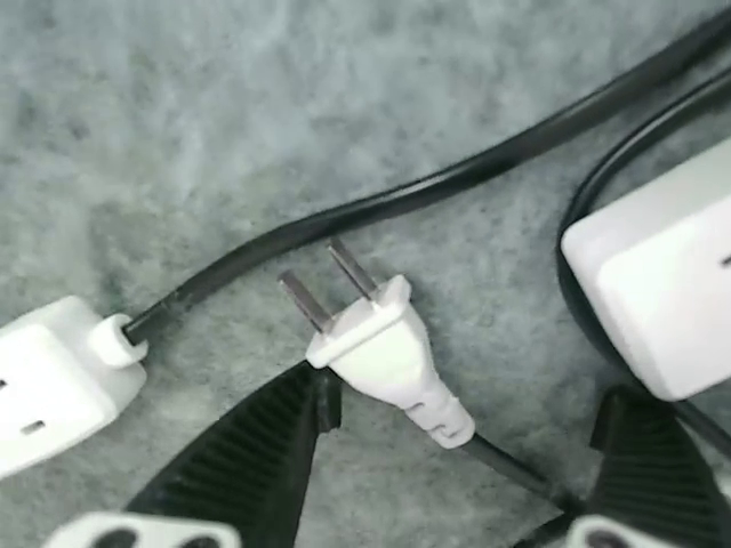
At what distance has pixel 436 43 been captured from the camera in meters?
0.081

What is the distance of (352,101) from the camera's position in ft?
0.284

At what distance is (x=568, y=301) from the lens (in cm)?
9.7

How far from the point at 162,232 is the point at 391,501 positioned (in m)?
0.085

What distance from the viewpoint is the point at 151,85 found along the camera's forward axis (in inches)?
3.53

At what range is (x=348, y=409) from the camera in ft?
0.387

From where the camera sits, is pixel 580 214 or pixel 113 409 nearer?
pixel 580 214

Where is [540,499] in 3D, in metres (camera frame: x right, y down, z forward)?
(0.039, 0.053, 0.123)

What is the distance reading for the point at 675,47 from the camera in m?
0.076

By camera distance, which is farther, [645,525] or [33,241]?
[33,241]

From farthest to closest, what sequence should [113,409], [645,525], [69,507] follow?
1. [69,507]
2. [113,409]
3. [645,525]

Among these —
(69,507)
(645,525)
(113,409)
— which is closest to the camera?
(645,525)

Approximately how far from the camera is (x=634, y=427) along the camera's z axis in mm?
95

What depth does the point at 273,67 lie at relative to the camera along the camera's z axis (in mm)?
86

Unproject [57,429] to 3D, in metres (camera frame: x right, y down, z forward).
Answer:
(-0.067, 0.033, 0.108)

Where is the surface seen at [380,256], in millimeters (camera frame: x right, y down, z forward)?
(1, -4, 99)

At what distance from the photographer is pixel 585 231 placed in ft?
0.275

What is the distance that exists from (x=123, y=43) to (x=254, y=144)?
26 millimetres

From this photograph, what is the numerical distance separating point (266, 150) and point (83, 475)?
110 millimetres

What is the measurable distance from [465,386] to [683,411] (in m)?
0.042

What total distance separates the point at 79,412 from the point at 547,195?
10.1 centimetres

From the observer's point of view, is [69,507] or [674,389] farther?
[69,507]

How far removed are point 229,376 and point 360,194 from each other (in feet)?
0.179
